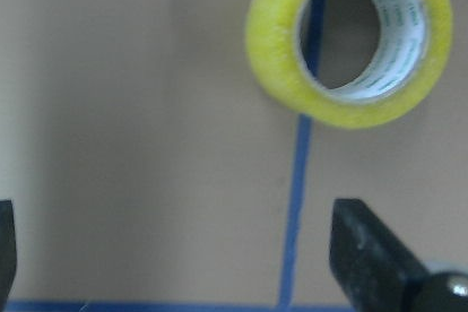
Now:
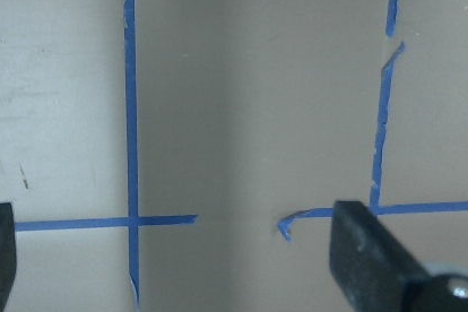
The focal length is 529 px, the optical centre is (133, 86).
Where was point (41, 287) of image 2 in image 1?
out of view
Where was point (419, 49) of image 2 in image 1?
out of view
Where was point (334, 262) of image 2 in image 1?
on the gripper
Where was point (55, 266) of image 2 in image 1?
out of view
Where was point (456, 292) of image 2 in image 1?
on the gripper
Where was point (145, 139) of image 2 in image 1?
out of view
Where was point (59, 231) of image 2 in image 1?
out of view
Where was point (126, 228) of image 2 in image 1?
out of view
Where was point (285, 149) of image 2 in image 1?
out of view
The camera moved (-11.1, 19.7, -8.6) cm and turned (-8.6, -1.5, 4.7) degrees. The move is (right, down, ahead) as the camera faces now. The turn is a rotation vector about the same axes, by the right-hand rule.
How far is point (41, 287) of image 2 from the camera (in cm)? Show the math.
Match in image 1: out of view, so can't triangulate
Estimated depth ≈ 53.4 cm
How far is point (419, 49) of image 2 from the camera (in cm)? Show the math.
Match in image 1: out of view, so can't triangulate
Estimated depth ≈ 49.2 cm
